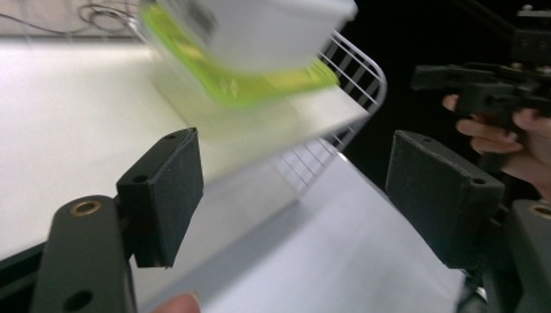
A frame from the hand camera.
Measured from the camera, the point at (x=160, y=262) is 8cm away.
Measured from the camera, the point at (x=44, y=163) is 15cm away.
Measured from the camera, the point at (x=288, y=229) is 46cm away.
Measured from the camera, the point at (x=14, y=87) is 17cm away.
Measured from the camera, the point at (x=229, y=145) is 21cm away.
